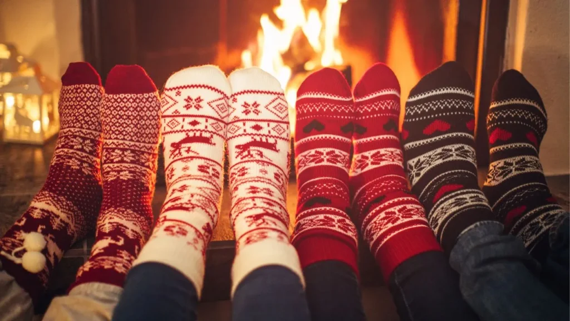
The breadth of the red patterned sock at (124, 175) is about 8.1 centimetres.
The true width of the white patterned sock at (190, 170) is 8.7 centimetres.
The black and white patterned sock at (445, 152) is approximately 10.8 centimetres in width.
